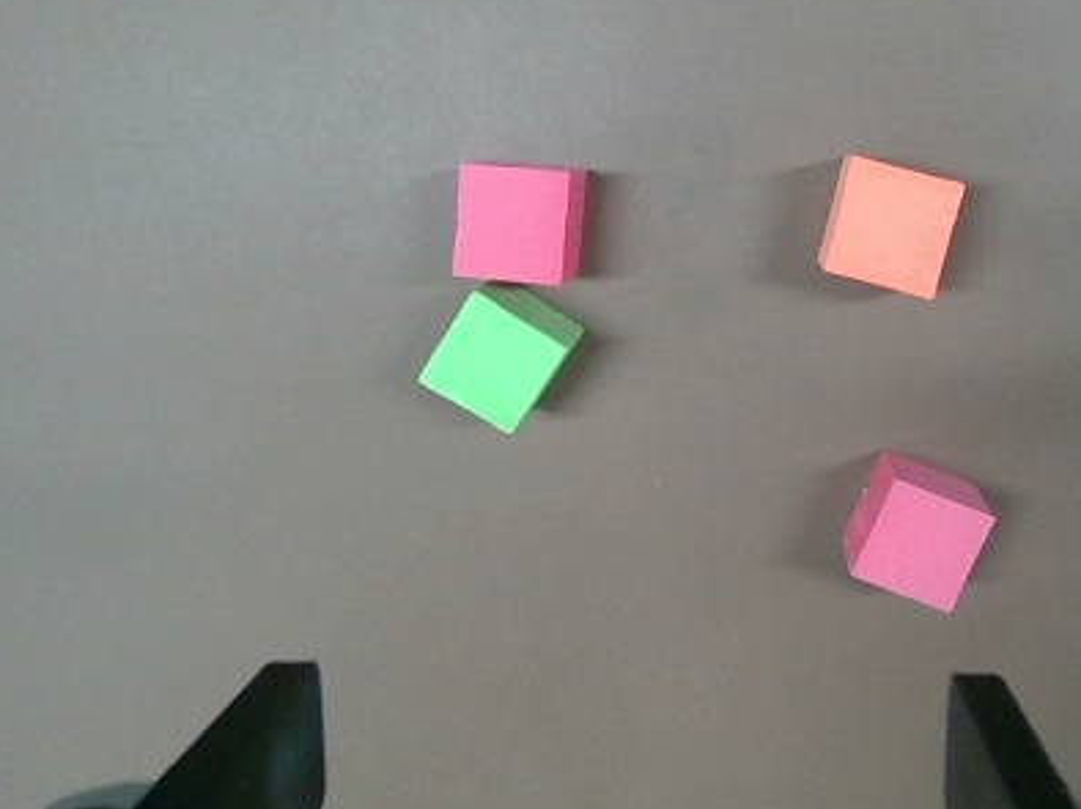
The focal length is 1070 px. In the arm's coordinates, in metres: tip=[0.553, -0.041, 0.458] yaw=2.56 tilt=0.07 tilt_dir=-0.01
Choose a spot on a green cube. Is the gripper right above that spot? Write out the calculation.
Green cube: pixel (497, 357)
Spot straight below the gripper: (733, 330)
Gap right in the picture ≈ -0.125 m
Gap up in the picture ≈ -0.007 m
Picture right, in the arm's axes = (cos(yaw), sin(yaw)) = (cos(2.56), sin(2.56)) = (-0.836, 0.549)
Picture up, in the arm's axes = (-sin(yaw), cos(yaw)) = (-0.549, -0.836)
Move = gap right × picture right + gap up × picture up = -0.125 × (-0.836, 0.549) + (-0.007) × (-0.549, -0.836) = (0.108, -0.063) m
New position = tip + move = (0.553, -0.041) + (0.108, -0.063) = (0.661, -0.104) m
Length of the move = √(0.108² + (-0.063)²) = 0.125 m
Lined up (within 0.02 m)? 0.125 ≥ 0.02, so no
